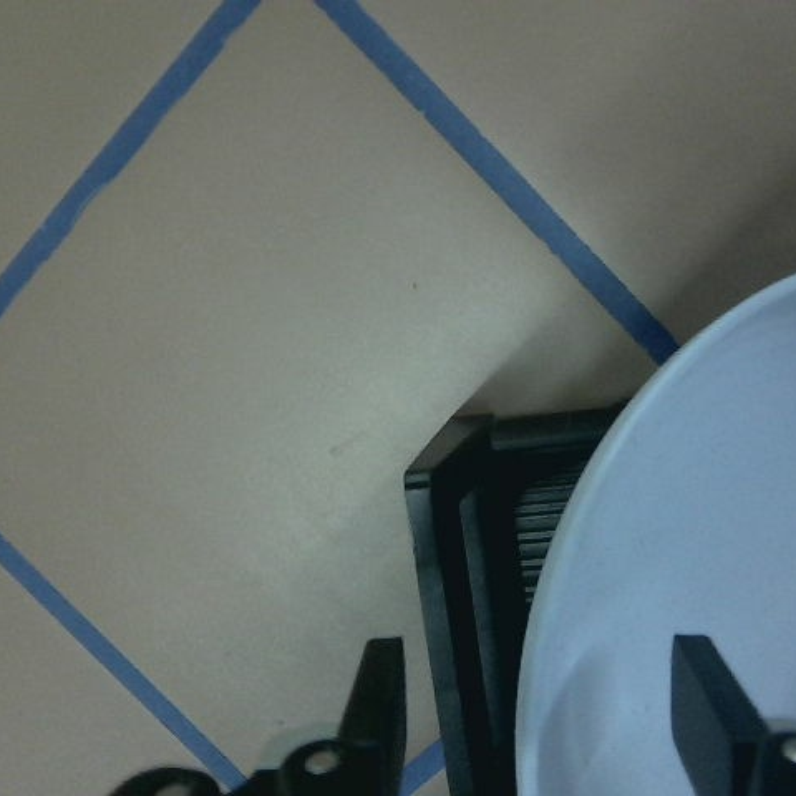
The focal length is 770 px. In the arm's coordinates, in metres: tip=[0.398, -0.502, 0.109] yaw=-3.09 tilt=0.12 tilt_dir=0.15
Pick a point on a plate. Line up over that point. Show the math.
Plate: at (791, 501)
Spot straight below the gripper: (540, 637)
Offset right in the picture ≈ 0.069 m
Offset up in the picture ≈ 0.019 m
Picture right, in the arm's axes = (cos(yaw), sin(yaw)) = (cos(-3.09), sin(-3.09)) = (-0.999, -0.052)
Picture up, in the arm's axes = (-sin(yaw), cos(yaw)) = (0.052, -0.999)
Move = offset right * picture right + offset up * picture up = 0.069 * (-0.999, -0.052) + 0.019 * (0.052, -0.999) = (-0.068, -0.023) m
New position = tip + move = (0.398, -0.502) + (-0.068, -0.023) = (0.330, -0.525) m
Distance to move = sqrt((-0.068)^2 + (-0.023)^2) = 0.072 m
Lined up before the move (within 0.02 m)? 0.072 >= 0.02, so no
